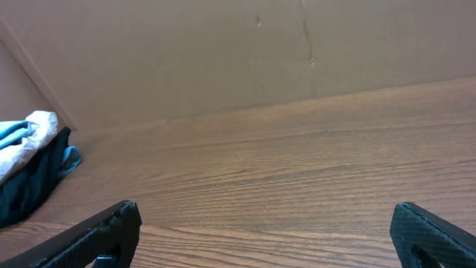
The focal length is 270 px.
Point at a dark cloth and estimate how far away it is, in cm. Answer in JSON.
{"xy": [27, 188], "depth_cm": 51.2}
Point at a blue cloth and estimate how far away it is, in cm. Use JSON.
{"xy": [15, 130], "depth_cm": 56.1}
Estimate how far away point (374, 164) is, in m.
0.38
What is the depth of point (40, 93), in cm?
87.2
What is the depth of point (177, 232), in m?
0.36
